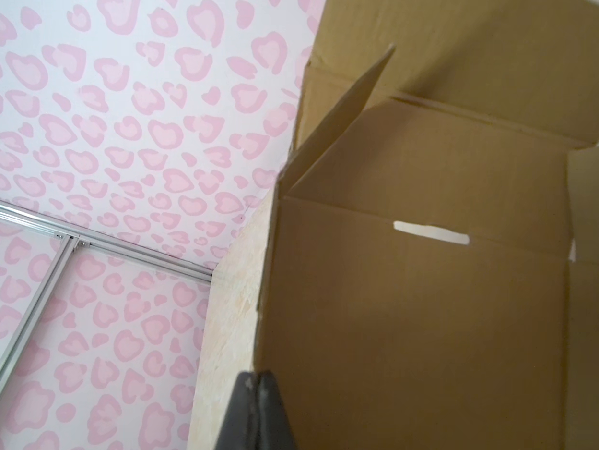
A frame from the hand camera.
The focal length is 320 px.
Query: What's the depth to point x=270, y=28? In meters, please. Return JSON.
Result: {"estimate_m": 0.490}
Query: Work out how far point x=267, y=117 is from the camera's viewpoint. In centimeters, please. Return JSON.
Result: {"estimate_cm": 60.4}
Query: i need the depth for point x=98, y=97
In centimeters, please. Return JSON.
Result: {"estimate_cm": 55.6}
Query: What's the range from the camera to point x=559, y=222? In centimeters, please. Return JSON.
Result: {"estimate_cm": 18.7}
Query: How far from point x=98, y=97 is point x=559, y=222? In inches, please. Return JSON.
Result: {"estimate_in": 26.5}
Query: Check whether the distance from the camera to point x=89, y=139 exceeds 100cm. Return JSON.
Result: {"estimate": false}
